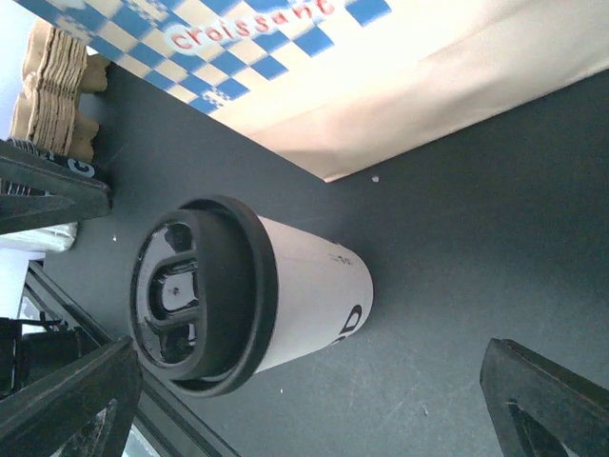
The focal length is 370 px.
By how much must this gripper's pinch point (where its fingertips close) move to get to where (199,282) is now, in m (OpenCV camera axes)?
(-0.040, -0.014, 0.042)

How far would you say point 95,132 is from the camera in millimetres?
549

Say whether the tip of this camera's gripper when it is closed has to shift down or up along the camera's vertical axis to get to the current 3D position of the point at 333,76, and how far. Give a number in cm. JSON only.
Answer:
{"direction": "up", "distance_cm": 9.8}

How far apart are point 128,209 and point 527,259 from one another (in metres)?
0.425

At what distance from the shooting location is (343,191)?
254 millimetres

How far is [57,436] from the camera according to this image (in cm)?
6.6

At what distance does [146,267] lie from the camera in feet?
0.555

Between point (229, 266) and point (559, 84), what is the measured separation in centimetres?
17.4

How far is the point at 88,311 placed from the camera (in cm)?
49.6

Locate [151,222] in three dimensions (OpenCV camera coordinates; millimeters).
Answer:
(-167, -8, 417)

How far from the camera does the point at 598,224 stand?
0.538 feet

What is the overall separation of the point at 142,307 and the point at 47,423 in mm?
107

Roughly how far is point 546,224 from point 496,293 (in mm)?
41

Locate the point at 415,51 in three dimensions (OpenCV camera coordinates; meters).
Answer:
(0.044, -0.069, 0.143)

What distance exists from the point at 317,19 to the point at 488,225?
133 millimetres

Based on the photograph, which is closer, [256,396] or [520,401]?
[520,401]

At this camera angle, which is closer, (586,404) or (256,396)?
(586,404)

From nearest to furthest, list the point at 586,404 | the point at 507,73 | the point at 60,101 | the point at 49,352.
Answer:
1. the point at 586,404
2. the point at 507,73
3. the point at 49,352
4. the point at 60,101

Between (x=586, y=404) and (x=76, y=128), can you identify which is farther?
(x=76, y=128)

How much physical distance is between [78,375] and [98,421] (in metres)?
0.017

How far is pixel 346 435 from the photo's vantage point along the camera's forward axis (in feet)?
0.755

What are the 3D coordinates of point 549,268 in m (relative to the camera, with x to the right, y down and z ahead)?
(0.117, 0.018, 0.174)

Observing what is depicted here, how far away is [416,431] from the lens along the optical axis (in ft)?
0.668

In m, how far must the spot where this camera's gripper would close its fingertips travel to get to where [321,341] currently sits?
0.095

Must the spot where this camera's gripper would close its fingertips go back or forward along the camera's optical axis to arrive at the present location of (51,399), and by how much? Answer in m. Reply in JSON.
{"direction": "back", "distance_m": 0.031}

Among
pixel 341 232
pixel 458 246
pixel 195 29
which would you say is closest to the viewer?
pixel 195 29

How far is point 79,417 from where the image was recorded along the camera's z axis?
0.235 ft
